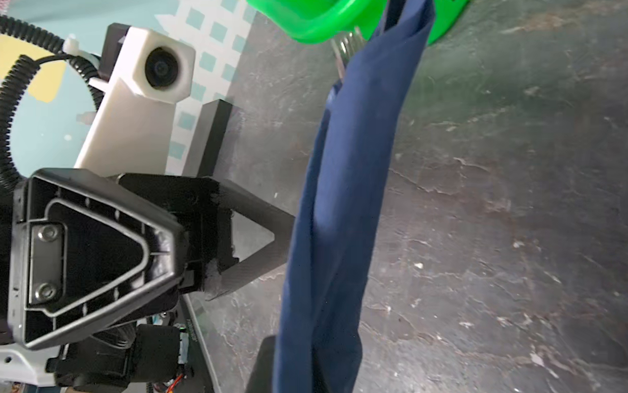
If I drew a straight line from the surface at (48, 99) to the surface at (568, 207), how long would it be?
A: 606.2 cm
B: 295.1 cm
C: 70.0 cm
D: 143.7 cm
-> C
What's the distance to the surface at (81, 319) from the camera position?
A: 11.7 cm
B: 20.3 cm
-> A
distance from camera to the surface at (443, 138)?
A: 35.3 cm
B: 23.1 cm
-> B
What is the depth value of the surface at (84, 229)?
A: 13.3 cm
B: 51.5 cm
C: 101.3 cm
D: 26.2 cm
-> A
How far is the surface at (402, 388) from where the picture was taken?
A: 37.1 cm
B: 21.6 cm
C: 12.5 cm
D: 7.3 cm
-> B
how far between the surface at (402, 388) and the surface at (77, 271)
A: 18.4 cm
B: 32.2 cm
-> A
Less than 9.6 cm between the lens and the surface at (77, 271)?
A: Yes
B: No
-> B
